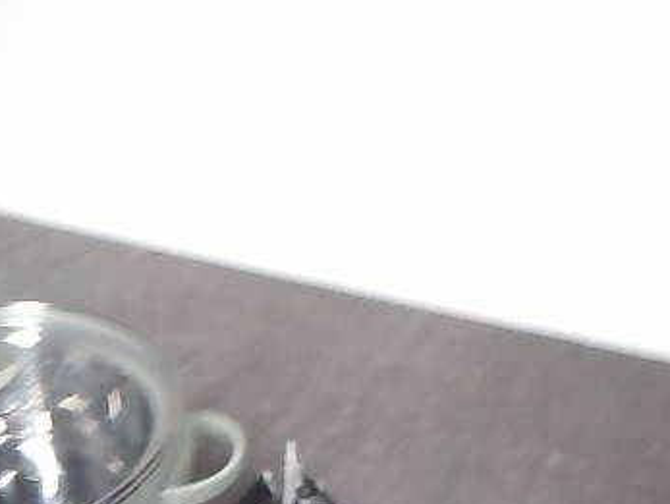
The nearer to the camera, of the spot at <545, 263> and the spot at <85, 377>, is the spot at <85, 377>.
The depth of the spot at <524, 29> is 743 mm.
Relative to the camera, the spot at <501, 365> sits at a depth of 775 mm.
Looking at the spot at <82, 335> and the spot at <508, 333>, what sits nearer the lens is the spot at <82, 335>.
